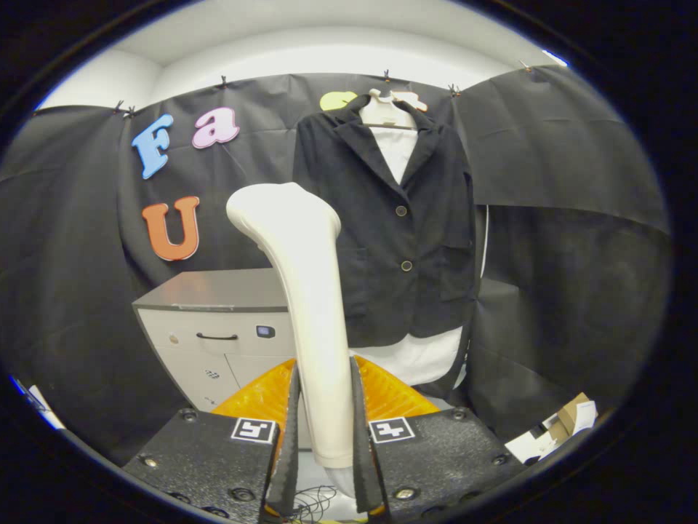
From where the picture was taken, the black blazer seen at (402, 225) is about 459 mm away.
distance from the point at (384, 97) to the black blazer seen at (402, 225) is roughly 384 mm
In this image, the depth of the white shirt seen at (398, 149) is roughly 454 mm.
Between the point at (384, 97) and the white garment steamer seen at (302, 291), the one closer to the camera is the white garment steamer seen at (302, 291).
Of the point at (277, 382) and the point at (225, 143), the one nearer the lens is the point at (277, 382).
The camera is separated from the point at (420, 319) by 494 mm.
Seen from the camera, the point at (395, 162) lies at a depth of 456 mm.
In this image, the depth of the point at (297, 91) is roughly 721 mm.
